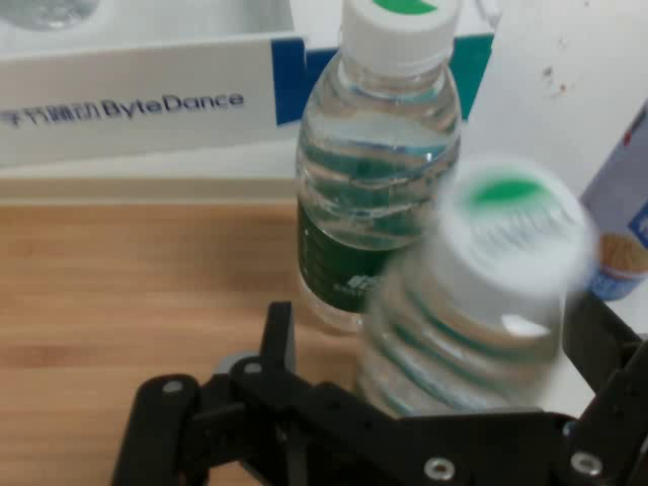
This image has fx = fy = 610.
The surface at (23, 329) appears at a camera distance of 0.32 metres.
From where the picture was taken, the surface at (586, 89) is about 0.42 metres away.
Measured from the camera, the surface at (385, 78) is 0.18 metres away.
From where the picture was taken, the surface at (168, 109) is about 0.34 metres away.
